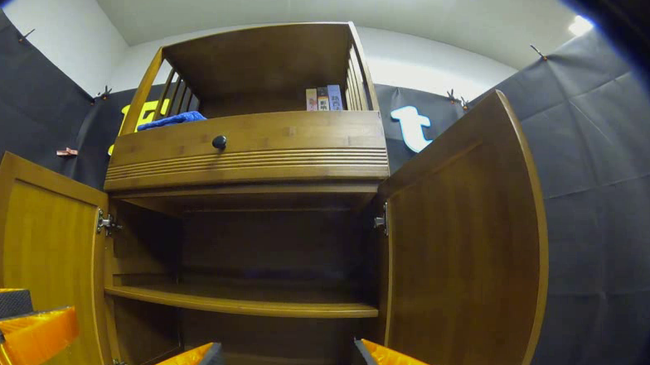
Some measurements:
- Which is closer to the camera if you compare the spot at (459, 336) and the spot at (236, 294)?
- The spot at (459, 336)
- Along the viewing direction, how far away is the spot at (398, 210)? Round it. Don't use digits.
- Thirty-seven centimetres
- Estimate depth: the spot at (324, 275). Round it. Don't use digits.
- Seventy-two centimetres
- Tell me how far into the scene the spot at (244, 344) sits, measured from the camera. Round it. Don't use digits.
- Sixty-three centimetres
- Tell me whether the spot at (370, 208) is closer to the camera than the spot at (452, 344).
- No
